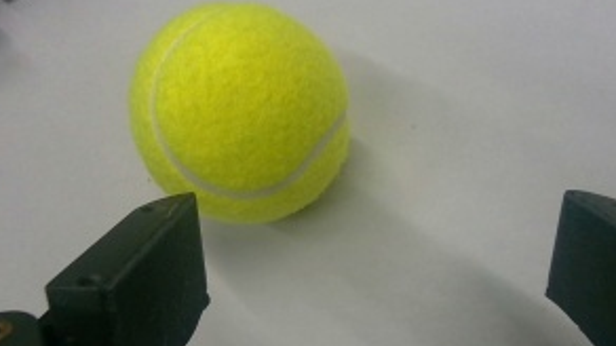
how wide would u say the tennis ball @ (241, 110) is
That'd be about 58 millimeters.
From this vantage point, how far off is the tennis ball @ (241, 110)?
I'd say 112 millimeters.
